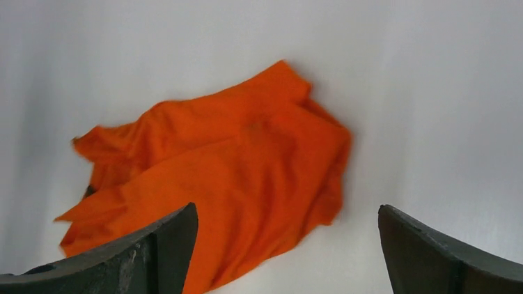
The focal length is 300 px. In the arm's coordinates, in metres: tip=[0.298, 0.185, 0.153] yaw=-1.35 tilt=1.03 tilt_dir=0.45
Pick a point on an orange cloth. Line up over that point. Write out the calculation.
Orange cloth: at (239, 150)
Going straight down, the gripper lands at: (340, 208)
Offset right in the picture ≈ -0.093 m
Offset up in the picture ≈ 0.055 m
Picture right, in the arm's axes = (cos(yaw), sin(yaw)) = (cos(-1.35), sin(-1.35)) = (0.219, -0.976)
Picture up, in the arm's axes = (-sin(yaw), cos(yaw)) = (0.976, 0.219)
Move = offset right × picture right + offset up × picture up = -0.093 × (0.219, -0.976) + 0.055 × (0.976, 0.219) = (0.033, 0.103) m
Goal = tip + move = (0.298, 0.185) + (0.033, 0.103) = (0.331, 0.288) m
Distance to move = √(0.033² + 0.103²) = 0.108 m
Lined up before moving (within 0.02 m)? 0.108 ≥ 0.02, so no
